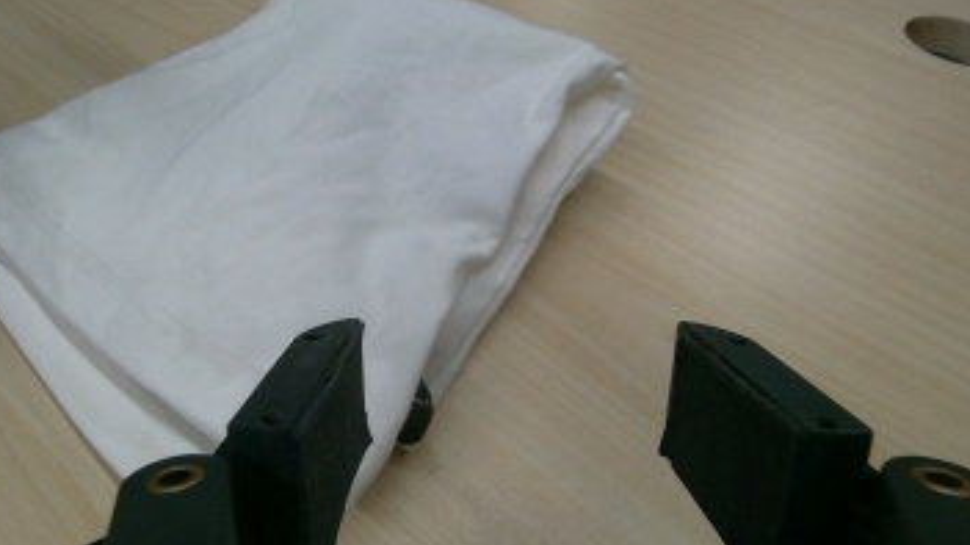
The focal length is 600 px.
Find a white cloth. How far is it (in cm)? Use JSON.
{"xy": [313, 178], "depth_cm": 17.7}
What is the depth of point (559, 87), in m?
0.19
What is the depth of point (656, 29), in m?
0.30
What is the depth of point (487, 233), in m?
0.18
